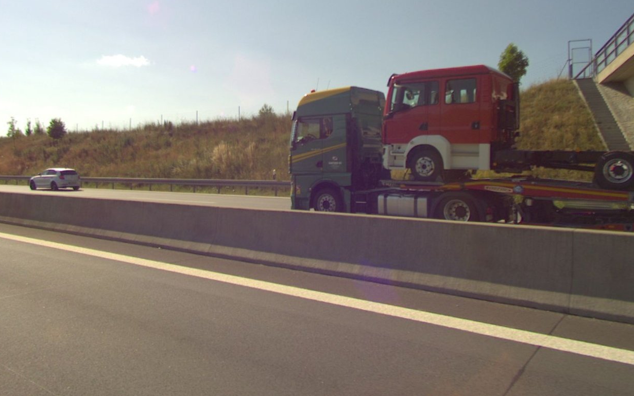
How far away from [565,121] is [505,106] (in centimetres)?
121

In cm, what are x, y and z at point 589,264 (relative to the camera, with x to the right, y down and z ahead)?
(259, 60, 539)

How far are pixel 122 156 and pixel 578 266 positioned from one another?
139 feet

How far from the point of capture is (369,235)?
667 cm

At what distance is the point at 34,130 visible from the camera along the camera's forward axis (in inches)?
2501

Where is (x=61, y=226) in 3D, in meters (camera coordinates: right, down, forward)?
(-5.60, 0.62, 10.70)

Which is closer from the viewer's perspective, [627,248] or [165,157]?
[627,248]

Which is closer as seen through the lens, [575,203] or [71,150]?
[575,203]

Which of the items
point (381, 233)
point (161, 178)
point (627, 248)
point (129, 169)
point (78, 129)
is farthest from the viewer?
point (78, 129)

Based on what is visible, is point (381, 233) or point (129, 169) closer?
point (381, 233)

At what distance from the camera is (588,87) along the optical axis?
13.0 m

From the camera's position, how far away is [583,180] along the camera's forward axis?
12736mm

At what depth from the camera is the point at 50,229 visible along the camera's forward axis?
10.9 m

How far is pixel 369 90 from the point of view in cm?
1382

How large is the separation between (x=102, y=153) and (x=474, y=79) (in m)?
40.0

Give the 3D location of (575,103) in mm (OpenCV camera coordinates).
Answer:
(5255, -1927, 11278)

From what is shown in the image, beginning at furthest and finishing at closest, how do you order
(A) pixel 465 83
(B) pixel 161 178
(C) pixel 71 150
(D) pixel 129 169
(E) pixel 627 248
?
1. (C) pixel 71 150
2. (D) pixel 129 169
3. (B) pixel 161 178
4. (A) pixel 465 83
5. (E) pixel 627 248

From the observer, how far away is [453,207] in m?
12.7

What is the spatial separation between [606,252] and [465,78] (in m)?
7.78

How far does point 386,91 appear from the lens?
44.2ft

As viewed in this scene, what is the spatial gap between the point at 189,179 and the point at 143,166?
669 cm

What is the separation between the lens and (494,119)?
39.7 feet

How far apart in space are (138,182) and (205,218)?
25296 millimetres
